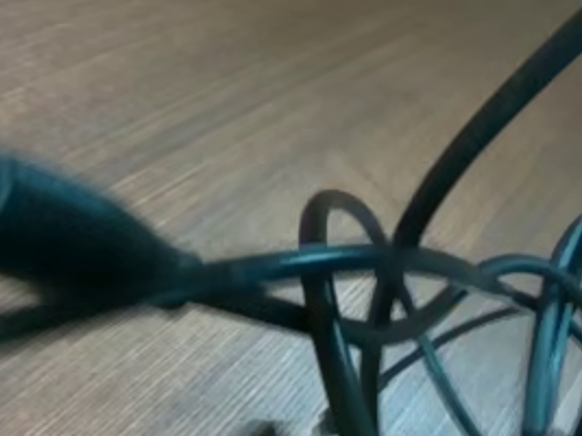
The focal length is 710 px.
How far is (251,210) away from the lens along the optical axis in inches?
14.65

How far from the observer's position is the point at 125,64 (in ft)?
1.307

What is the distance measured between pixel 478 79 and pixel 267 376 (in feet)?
1.054

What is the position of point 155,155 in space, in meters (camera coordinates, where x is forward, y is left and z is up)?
(0.369, 0.065, 0.031)

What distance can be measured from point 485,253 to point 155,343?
20.9 cm

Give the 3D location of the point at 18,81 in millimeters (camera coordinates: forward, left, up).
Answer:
(364, 128, 66)

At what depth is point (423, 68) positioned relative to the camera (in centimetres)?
51.4

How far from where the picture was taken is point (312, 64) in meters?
0.464

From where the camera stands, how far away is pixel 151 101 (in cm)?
39.0

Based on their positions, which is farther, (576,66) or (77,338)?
(576,66)

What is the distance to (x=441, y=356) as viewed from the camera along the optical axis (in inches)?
14.24

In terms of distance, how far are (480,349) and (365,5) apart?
28.4 centimetres

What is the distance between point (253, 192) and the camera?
0.379m

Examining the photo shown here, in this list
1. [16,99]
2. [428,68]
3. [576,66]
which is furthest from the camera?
[576,66]

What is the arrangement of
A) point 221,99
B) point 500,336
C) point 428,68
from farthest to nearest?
1. point 428,68
2. point 221,99
3. point 500,336

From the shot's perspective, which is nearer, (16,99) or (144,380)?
(144,380)

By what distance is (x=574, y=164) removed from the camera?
0.520 metres

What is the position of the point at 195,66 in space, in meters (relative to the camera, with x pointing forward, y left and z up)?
(0.419, 0.053, 0.087)

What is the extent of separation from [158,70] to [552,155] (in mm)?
295

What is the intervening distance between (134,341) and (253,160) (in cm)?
12.7

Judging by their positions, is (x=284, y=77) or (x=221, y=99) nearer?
(x=221, y=99)

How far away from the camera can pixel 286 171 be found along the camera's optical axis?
15.66 inches

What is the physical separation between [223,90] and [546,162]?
247 mm
